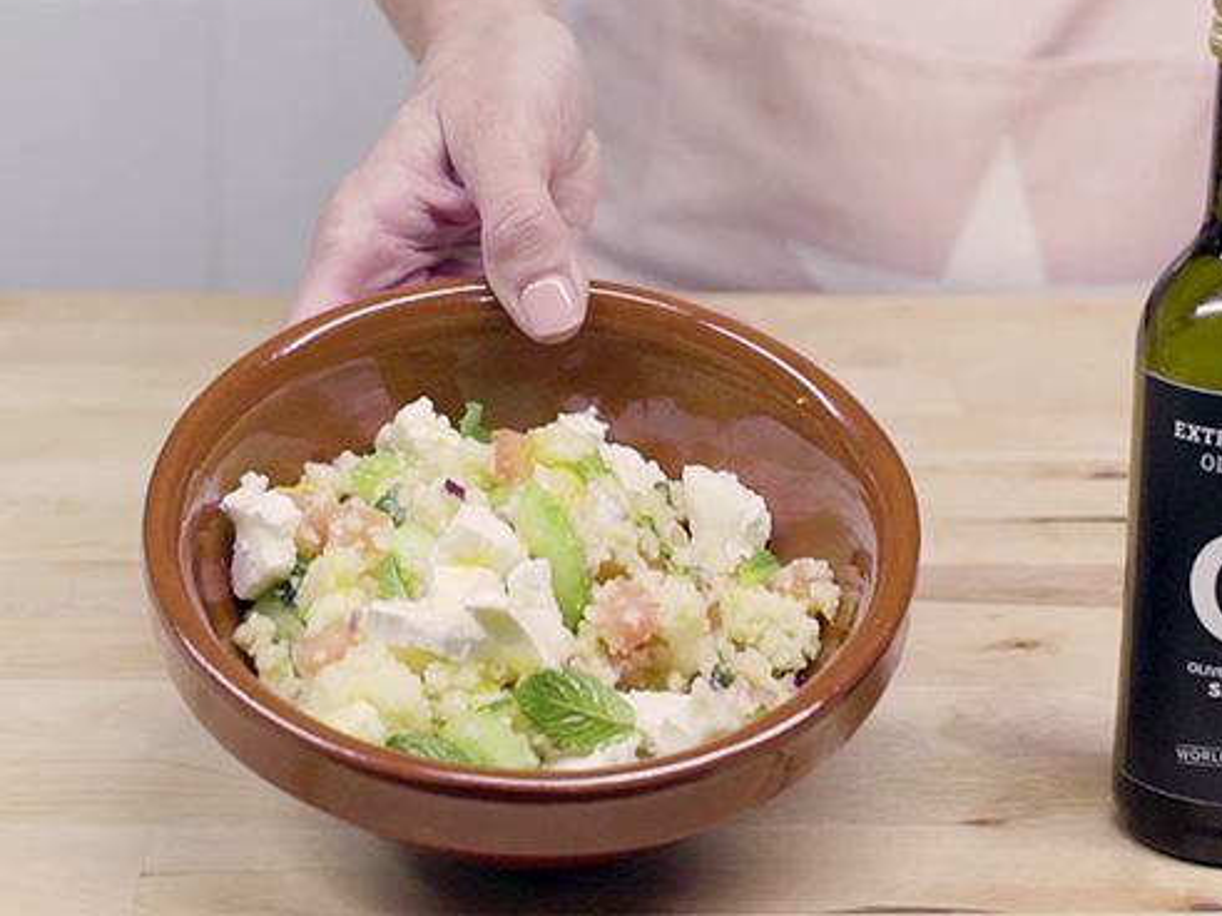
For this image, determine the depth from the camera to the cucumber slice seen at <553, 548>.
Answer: 70.8 centimeters
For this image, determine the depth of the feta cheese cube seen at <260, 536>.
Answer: 72.7 centimeters
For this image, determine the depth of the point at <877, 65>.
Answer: 108.5 centimeters
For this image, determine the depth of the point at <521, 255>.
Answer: 78.8 centimeters
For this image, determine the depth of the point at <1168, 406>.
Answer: 67.0 centimeters
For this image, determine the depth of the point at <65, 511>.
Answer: 89.5 centimeters
